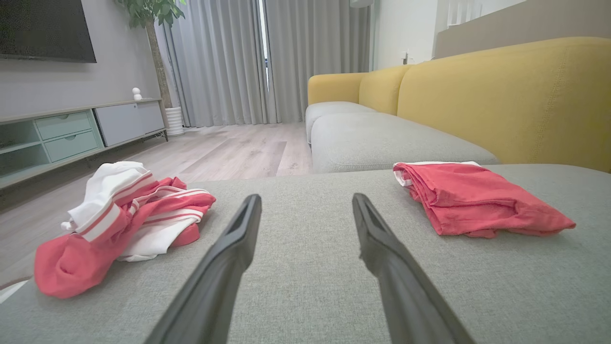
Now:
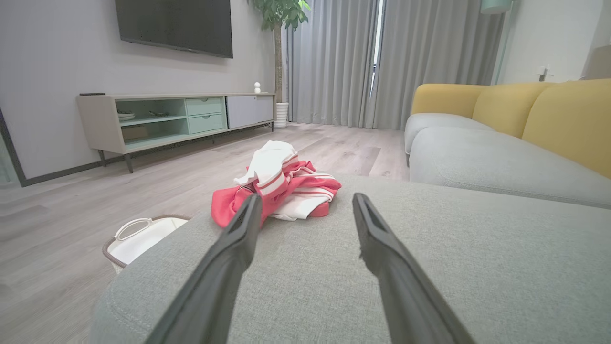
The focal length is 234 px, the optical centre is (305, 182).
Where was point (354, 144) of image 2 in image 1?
[260, 141]
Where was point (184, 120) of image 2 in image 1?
[39, 147]
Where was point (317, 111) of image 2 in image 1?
[217, 112]
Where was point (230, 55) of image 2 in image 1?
[92, 59]
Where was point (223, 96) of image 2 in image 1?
[90, 109]
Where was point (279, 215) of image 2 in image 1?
[130, 257]
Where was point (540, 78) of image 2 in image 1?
[404, 62]
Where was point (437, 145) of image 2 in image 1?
[328, 132]
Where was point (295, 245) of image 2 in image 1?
[149, 292]
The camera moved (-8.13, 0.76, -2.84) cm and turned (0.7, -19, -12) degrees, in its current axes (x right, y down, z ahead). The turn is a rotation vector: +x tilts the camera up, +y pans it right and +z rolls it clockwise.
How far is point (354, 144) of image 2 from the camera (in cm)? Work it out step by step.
Match in image 1: (260, 141)
Lens distortion: small
Corrected for the turn = (260, 141) rotated by (-0.7, 19, 12) degrees = (347, 144)
Disparity in x = 347 - 354 = -7 px, too small to triangulate
Depth ~ 252.0 cm
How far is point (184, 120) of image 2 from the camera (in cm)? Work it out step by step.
Match in image 1: (39, 147)
Lens distortion: too large to triangulate
Depth ~ 189.6 cm
